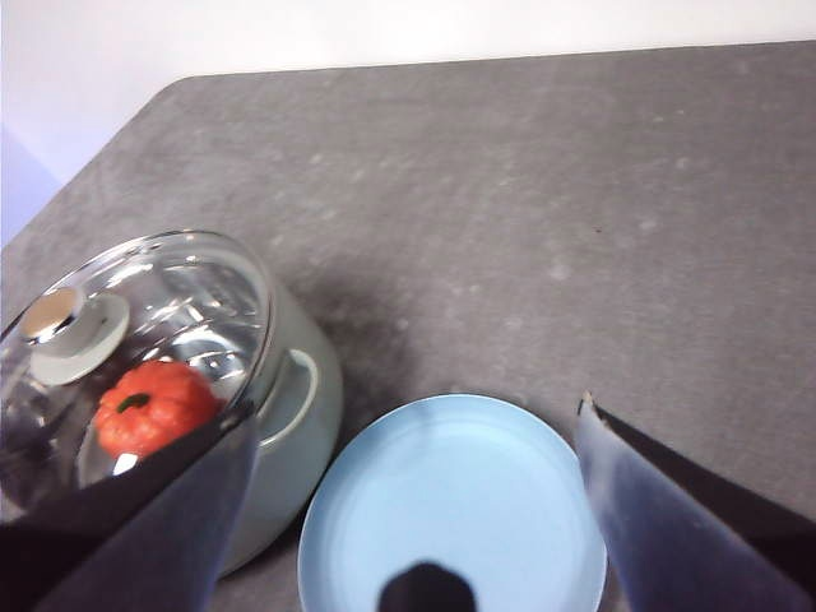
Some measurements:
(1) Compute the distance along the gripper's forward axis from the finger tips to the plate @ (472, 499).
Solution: The plate @ (472, 499): 20.9cm.
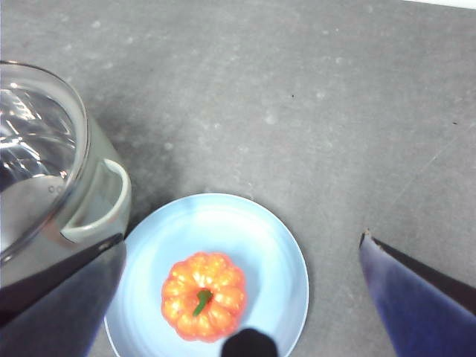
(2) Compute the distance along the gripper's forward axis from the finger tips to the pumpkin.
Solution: The pumpkin: 11.9cm.
